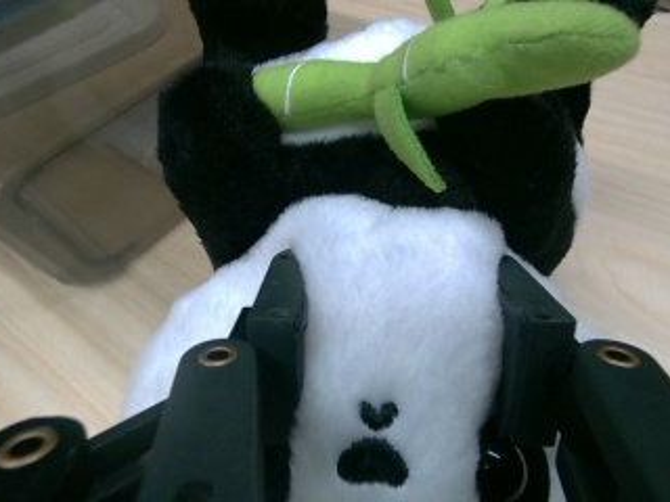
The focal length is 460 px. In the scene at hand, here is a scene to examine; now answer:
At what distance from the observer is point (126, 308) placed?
0.222m

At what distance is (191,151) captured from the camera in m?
0.098

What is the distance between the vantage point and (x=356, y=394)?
0.254ft

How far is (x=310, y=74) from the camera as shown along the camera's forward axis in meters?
0.093

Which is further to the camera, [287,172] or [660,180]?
[660,180]

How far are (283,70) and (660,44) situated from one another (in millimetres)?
323

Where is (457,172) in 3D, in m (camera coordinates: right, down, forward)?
(0.025, -0.016, 0.092)

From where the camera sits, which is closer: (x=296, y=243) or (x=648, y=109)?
(x=296, y=243)

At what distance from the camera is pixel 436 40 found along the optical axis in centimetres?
7.5

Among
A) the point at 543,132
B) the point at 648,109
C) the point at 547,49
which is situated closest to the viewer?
the point at 547,49

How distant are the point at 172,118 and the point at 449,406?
0.081 m

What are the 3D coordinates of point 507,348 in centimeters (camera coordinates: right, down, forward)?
(2.9, 1.7, 7.6)

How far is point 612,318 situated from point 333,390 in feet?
0.542

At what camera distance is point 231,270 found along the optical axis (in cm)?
11.1

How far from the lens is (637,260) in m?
0.206

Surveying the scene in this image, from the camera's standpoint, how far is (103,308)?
0.733 ft

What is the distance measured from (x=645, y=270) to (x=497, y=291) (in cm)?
16.6

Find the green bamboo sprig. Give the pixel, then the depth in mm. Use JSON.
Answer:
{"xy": [451, 57], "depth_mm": 72}
